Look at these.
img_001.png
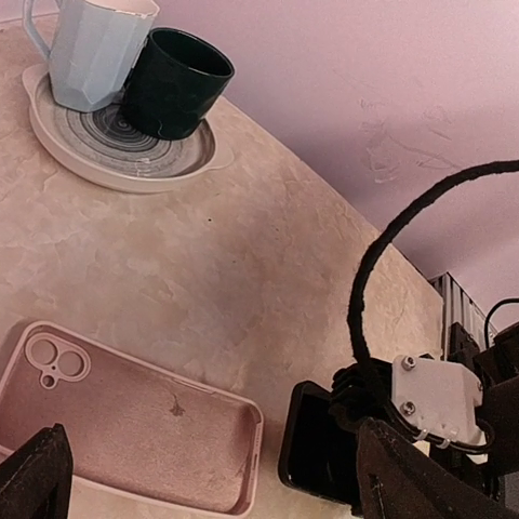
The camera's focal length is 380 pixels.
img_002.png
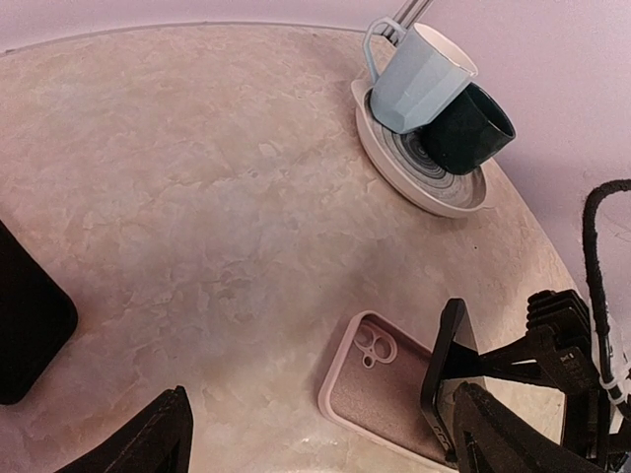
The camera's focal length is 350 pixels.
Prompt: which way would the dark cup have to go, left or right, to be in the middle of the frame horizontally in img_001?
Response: right

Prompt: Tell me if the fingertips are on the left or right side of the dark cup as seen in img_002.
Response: left

